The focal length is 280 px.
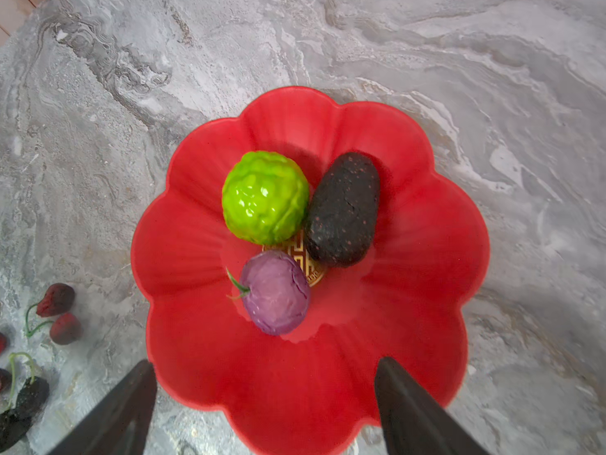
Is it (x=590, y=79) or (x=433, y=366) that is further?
(x=590, y=79)

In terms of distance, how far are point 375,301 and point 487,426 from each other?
101 millimetres

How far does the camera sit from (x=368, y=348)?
0.702ft

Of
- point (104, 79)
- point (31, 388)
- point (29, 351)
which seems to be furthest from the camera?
point (104, 79)

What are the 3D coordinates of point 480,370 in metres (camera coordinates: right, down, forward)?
(0.125, 0.096, 0.224)

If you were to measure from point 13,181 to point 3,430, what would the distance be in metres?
0.26

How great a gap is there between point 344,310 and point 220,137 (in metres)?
0.18

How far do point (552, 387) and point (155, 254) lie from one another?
30.3cm

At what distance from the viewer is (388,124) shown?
22.8 centimetres

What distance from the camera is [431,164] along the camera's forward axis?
8.38 inches

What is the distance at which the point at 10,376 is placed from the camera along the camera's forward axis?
0.750 feet

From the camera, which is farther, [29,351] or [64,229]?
[64,229]

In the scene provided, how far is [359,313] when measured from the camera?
0.765 feet

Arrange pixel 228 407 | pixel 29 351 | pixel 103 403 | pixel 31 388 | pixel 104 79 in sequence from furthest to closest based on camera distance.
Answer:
pixel 104 79 → pixel 29 351 → pixel 31 388 → pixel 228 407 → pixel 103 403

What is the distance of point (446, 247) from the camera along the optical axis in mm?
212

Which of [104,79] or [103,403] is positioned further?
[104,79]

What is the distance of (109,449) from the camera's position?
6.1 centimetres

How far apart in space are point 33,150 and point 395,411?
0.45 metres

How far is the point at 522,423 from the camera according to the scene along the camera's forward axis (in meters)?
0.21

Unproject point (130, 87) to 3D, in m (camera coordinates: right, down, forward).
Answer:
(-0.221, -0.168, 0.318)

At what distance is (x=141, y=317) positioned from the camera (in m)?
0.24

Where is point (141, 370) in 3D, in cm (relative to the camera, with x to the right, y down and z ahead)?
(-5.0, 4.1, 7.9)
